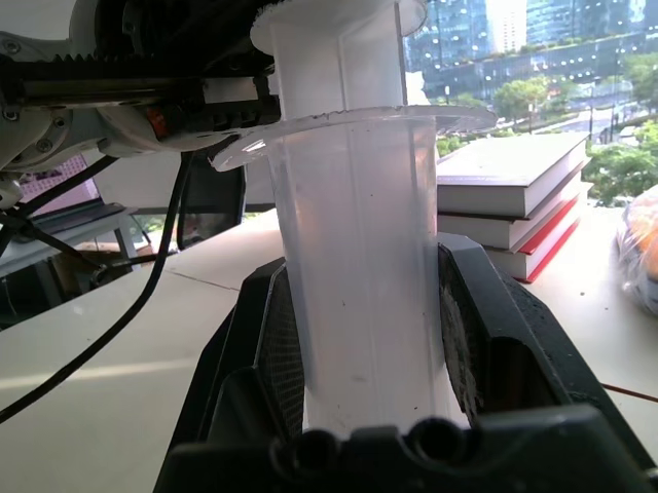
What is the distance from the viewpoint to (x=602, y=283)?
1.359ft

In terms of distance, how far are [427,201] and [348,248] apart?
19 mm

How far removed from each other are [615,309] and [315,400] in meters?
0.385

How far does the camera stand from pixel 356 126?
0.075m

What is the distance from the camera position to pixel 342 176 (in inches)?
3.07

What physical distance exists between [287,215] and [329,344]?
2.9cm

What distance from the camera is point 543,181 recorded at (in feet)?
1.489

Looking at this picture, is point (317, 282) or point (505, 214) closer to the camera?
point (317, 282)

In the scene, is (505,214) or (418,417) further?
(505,214)

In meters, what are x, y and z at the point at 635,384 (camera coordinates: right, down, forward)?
(0.218, 0.097, 0.283)

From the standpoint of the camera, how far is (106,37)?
0.425 feet

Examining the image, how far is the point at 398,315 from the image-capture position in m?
0.086

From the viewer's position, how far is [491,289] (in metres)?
0.070

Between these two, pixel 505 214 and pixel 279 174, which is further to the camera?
pixel 505 214

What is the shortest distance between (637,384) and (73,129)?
37.9cm

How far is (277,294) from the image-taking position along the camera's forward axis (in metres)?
0.085

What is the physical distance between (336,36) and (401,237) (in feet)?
0.136

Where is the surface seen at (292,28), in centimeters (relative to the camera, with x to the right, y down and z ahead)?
(-0.6, -4.3, 8.0)

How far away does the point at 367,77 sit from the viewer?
0.080m

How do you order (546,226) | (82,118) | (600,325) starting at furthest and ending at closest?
1. (546,226)
2. (600,325)
3. (82,118)

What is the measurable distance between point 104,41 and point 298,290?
108mm

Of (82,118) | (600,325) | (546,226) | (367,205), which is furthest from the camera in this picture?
(546,226)

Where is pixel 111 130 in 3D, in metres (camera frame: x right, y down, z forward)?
(-0.101, -0.055, 0.192)
